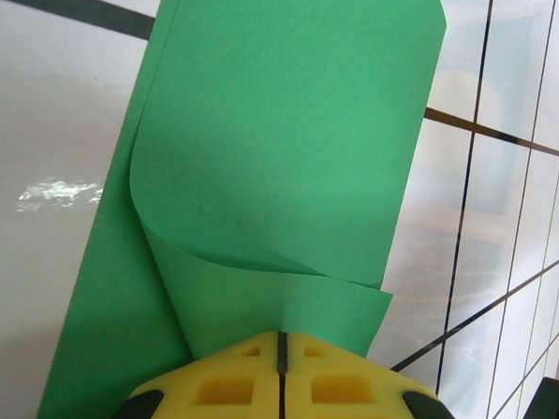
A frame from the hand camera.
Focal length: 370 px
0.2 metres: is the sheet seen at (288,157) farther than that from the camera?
Nope
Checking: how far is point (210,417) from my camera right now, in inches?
Looks like 2 inches.
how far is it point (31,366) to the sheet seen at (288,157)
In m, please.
0.07 metres
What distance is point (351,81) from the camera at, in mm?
103 millimetres, roughly.
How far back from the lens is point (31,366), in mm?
Close to 57 millimetres.
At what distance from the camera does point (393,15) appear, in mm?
I'd say 111 millimetres.
